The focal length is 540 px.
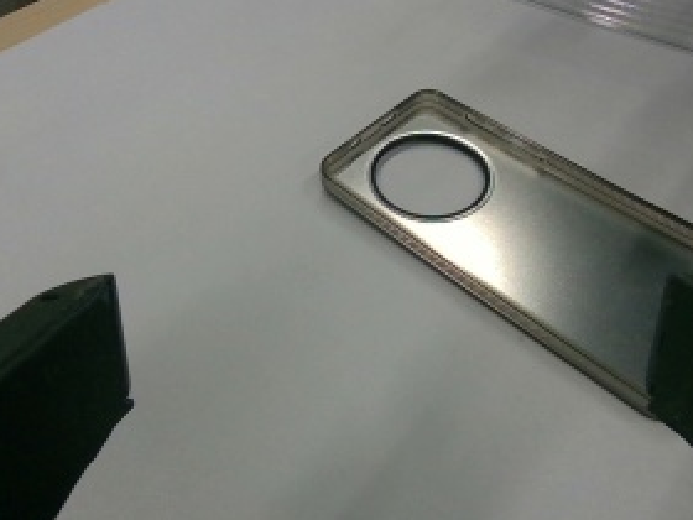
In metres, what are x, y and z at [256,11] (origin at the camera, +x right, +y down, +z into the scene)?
(-0.061, -0.168, 0.359)

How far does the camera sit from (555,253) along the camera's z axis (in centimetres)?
21.9

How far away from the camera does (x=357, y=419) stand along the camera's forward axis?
0.18 metres

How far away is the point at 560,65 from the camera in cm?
30.2

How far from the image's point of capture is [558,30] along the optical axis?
32.4 cm

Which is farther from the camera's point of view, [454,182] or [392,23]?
[392,23]

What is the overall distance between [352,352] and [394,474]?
0.04m

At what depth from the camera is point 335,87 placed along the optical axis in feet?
0.98

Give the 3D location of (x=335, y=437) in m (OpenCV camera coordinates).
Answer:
(-0.004, 0.058, 0.177)

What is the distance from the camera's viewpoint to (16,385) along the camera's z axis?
65mm

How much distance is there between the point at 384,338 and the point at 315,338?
0.084 ft

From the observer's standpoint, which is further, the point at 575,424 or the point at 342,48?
the point at 342,48

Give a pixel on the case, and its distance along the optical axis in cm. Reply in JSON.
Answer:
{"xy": [548, 241], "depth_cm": 22.4}

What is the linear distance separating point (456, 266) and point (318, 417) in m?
0.08

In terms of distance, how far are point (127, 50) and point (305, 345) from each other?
24.6cm

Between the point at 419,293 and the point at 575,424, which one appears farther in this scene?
the point at 419,293

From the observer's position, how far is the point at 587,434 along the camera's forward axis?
174 millimetres

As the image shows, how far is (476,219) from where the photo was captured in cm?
23.3
